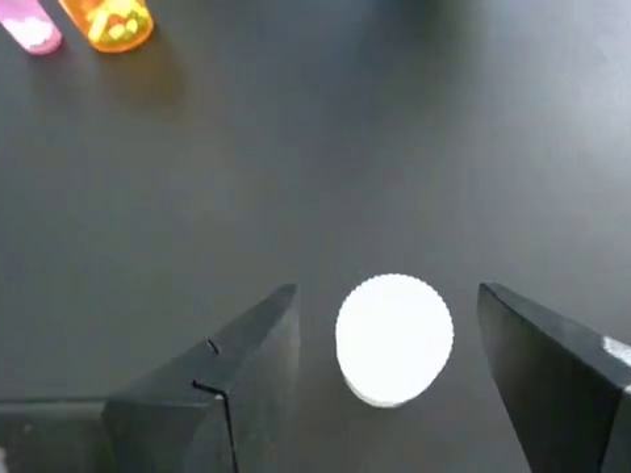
Which way is the pink bottle at <38, 37> from the fingertips, left or right, and how far? Answer in a sentence.
=> The arm's lateral step to align the jaws with the pink bottle at <38, 37> is 19.3 cm to the left.
Which way is the orange bottle at <115, 21> from the fingertips, left or right, and how far? Answer in a sentence.
=> The arm's lateral step to align the jaws with the orange bottle at <115, 21> is 14.7 cm to the left.
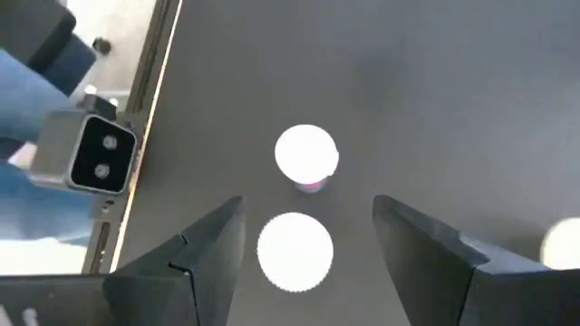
Which way is the white cap at <304, 150> from the fingertips, left or right, and how far? Answer in a sentence.
=> The arm's lateral step to align the jaws with the white cap at <304, 150> is 0.3 cm to the left.
